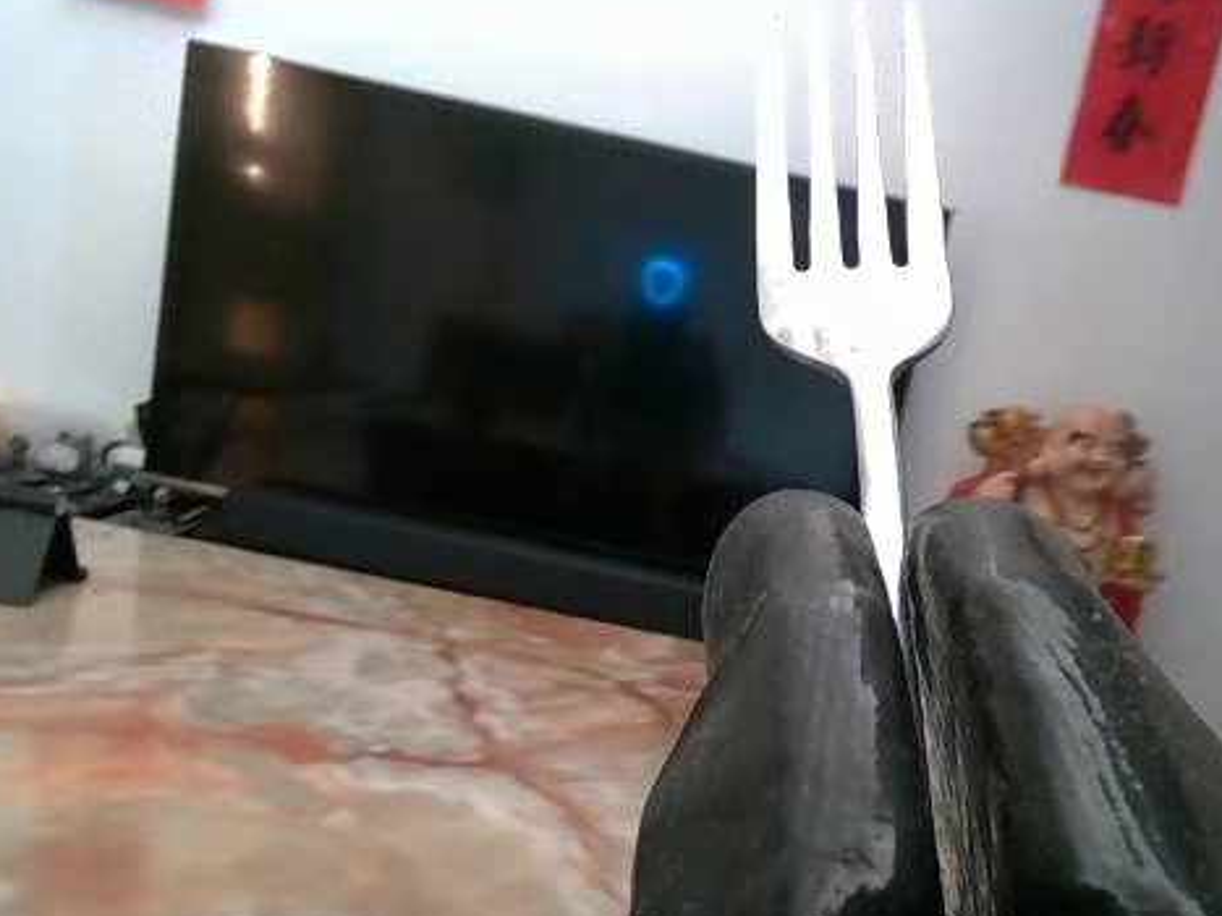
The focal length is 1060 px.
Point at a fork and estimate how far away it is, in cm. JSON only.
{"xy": [856, 320], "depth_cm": 12.8}
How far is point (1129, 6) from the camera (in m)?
1.512
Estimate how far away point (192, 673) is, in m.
0.644
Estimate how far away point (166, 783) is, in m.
0.512
